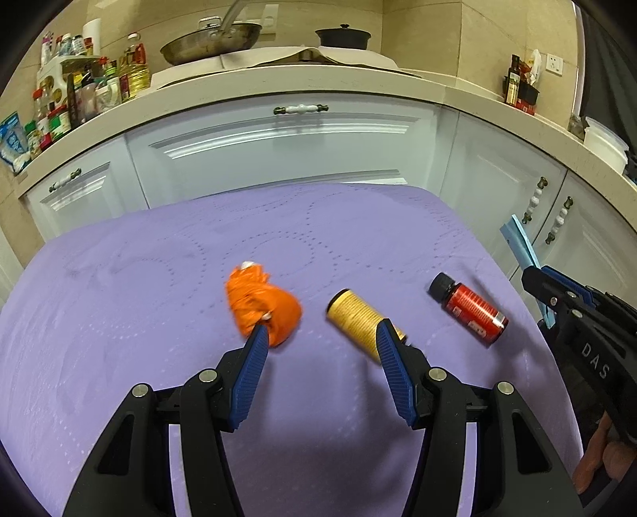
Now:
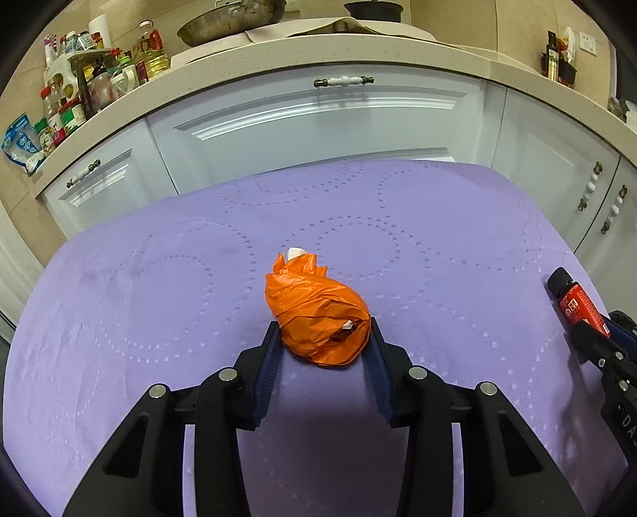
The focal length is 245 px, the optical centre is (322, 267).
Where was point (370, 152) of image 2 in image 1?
[323, 174]
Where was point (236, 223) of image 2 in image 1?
[194, 235]
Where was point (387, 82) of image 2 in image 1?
[342, 109]
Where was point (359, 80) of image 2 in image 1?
[315, 108]
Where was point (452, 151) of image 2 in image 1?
[404, 172]
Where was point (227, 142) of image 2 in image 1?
[195, 162]
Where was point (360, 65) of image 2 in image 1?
[319, 93]
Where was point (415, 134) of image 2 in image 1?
[366, 157]
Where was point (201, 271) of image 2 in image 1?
[165, 270]
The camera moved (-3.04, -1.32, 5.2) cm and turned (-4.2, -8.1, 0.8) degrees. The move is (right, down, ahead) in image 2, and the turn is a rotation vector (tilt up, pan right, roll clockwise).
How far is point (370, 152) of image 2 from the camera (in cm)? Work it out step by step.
Same point in image 1: (323, 174)
Lens distortion: too large to triangulate
Estimated depth ≈ 51.0 cm
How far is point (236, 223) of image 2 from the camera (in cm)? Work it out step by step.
Same point in image 1: (194, 235)
Lens distortion: too large to triangulate
Estimated depth ≈ 20.6 cm
